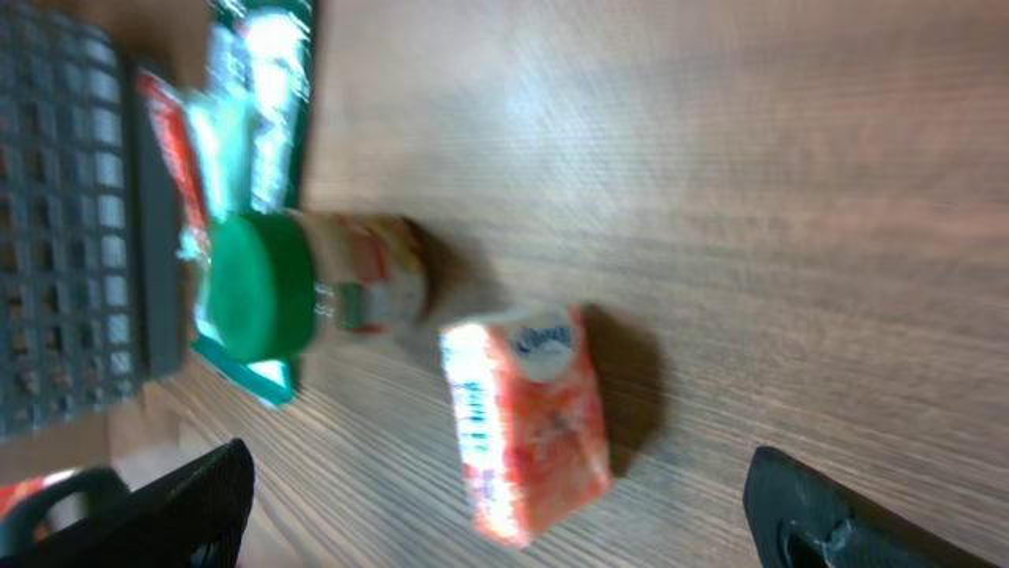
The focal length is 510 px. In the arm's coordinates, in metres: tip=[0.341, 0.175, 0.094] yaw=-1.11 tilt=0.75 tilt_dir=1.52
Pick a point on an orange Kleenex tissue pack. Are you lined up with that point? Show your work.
Orange Kleenex tissue pack: at (521, 373)
Spot straight below the gripper: (691, 364)
Offset right in the image ~ -0.038 m
Offset up in the image ~ 0.000 m
Image right, in the arm's axes = (cos(yaw), sin(yaw)) = (cos(-1.11), sin(-1.11)) = (0.445, -0.896)
Image up, in the arm's axes = (-sin(yaw), cos(yaw)) = (0.896, 0.445)
Move = offset right * image right + offset up * image up = -0.038 * (0.445, -0.896) + 0.000 * (0.896, 0.445) = (-0.017, 0.034) m
New position = tip + move = (0.341, 0.175) + (-0.017, 0.034) = (0.324, 0.209) m
Length of the move = sqrt((-0.017)**2 + 0.034**2) = 0.038 m
Lined up (within 0.02 m)? 0.038 >= 0.02, so no
